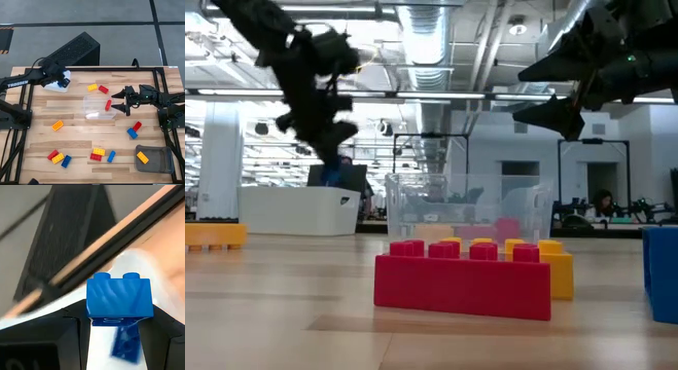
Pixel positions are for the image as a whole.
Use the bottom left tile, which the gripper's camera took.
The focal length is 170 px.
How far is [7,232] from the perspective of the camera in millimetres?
1620

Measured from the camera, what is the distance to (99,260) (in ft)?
0.853

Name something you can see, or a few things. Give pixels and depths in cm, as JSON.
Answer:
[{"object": "white tray", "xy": [147, 267], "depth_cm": 23.5}, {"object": "studs", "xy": [131, 276], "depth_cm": 7.8}, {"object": "blue block", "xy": [120, 301], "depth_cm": 7.1}]

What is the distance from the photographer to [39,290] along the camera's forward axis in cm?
26.2

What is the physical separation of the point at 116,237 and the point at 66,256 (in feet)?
0.286

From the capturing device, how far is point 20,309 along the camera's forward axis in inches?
10.63

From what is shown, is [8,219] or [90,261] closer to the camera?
[90,261]

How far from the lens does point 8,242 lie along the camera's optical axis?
1.545 metres

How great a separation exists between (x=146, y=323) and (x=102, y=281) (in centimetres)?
3.1

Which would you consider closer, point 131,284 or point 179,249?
point 131,284

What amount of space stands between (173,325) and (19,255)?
5.031 ft

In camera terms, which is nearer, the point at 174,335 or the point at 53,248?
the point at 174,335

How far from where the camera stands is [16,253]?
146.1 centimetres

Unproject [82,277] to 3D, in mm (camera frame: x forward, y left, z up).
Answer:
(261, 15, 0)

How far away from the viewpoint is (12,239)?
60.74 inches

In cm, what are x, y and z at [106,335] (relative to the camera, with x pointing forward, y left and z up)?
(22.2, -1.8, -7.8)

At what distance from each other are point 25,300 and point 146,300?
0.786ft

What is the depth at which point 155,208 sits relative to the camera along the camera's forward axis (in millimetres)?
250
